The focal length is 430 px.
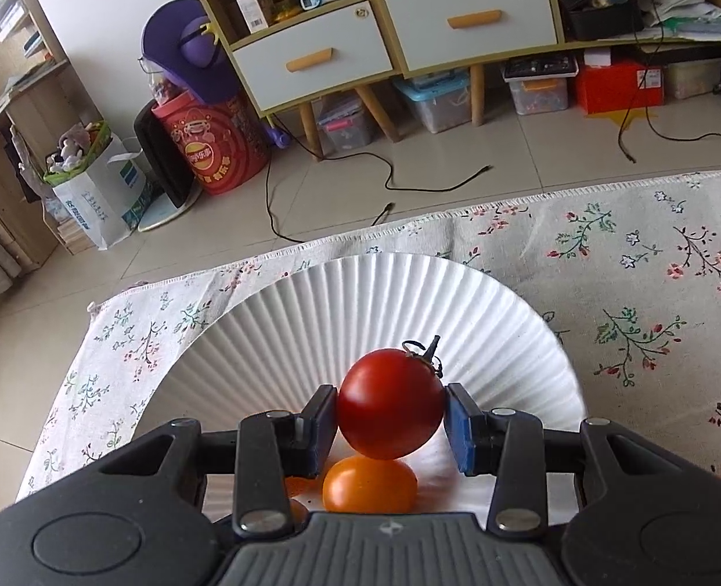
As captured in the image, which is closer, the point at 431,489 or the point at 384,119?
the point at 431,489

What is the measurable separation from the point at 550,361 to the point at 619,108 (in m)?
1.03

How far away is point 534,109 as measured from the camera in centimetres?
95.1

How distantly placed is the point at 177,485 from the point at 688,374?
203mm

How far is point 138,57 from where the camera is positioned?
1.08 m

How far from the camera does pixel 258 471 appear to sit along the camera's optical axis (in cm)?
7.2

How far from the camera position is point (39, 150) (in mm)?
1194

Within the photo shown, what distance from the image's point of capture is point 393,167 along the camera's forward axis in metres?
1.01

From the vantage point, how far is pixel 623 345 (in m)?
0.18

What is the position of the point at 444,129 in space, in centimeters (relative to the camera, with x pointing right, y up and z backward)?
(21.4, 42.5, -105.0)

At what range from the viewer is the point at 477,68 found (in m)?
0.90

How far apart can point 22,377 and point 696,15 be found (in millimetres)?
2162

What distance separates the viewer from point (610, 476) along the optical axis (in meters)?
0.06

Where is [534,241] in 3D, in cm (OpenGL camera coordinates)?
(10.2, 3.1, -23.8)

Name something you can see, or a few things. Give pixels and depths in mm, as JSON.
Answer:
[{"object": "red tomato", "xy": [390, 403], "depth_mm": 120}]

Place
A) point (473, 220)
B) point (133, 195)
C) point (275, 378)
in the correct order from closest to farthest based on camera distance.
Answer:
point (275, 378)
point (473, 220)
point (133, 195)

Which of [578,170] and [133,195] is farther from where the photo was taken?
[133,195]

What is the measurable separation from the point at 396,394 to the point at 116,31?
1568 mm
